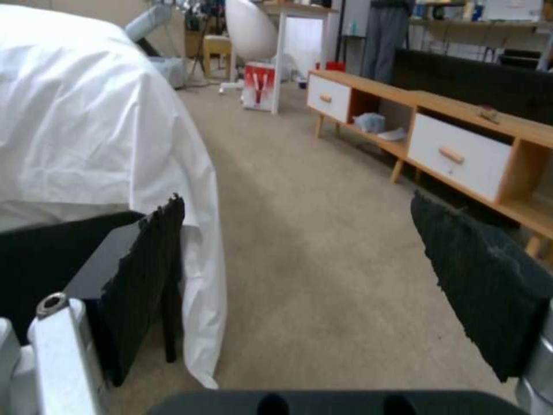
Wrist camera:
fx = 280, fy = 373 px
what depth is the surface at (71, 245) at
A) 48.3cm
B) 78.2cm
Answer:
A
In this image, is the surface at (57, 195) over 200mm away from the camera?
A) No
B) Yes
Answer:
B
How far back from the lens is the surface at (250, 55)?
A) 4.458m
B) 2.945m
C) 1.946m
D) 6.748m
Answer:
B
